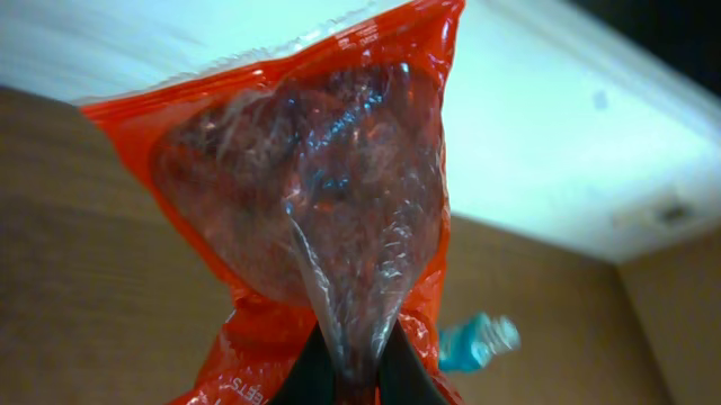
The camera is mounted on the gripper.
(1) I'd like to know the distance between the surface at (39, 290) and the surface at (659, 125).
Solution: Approximately 821 millimetres.
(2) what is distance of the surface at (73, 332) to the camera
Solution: Approximately 377 millimetres.
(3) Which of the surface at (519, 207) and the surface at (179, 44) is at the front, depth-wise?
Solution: The surface at (179, 44).
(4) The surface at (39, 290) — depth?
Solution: Approximately 380 millimetres.
